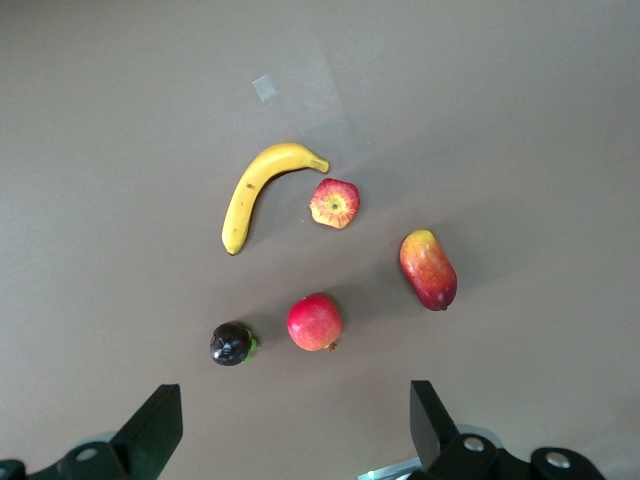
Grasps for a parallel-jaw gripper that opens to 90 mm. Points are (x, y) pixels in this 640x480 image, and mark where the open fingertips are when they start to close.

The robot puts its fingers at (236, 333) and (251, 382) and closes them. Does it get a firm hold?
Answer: No

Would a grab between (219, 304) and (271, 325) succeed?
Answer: No

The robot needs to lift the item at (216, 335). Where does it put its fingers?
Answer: [[207, 329], [258, 352]]

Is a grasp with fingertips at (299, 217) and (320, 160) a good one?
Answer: No

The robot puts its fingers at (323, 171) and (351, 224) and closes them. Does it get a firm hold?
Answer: Yes

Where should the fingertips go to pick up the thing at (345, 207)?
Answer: [[304, 210], [365, 192]]

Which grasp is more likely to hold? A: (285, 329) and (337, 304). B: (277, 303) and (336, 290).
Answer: A

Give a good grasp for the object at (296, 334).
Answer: [[283, 320], [345, 322]]

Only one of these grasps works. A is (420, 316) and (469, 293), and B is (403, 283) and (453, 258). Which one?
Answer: B

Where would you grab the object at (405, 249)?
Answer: [[402, 284], [454, 257]]

